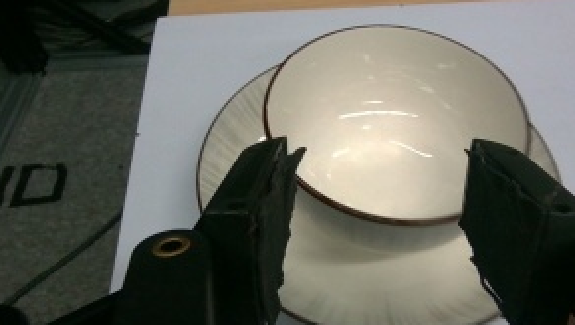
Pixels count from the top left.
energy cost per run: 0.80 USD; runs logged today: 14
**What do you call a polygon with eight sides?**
An octagon

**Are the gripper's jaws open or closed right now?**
The gripper is open.

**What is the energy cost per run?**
The energy cost per run is 0.80 USD.

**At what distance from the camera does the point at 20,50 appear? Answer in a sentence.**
The point at 20,50 sits 117.3 cm from the camera.

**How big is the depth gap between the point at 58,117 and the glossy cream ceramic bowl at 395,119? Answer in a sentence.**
With the glossy cream ceramic bowl at 395,119 set to zero depth, the point at 58,117 sits at 88.0 cm.

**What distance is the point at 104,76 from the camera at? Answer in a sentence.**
The point at 104,76 appears at a camera distance of 122.2 cm.

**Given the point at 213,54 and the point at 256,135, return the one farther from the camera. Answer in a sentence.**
Comparing the point at 213,54 with the point at 256,135, the object at greater depth is the point at 213,54.

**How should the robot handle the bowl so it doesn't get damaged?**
Grip it gently by the rim

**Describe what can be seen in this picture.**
A cream bowl with a dark brown rim sits on a matching plate on a white surface, with the two dark jaws of a gripper in front of it.

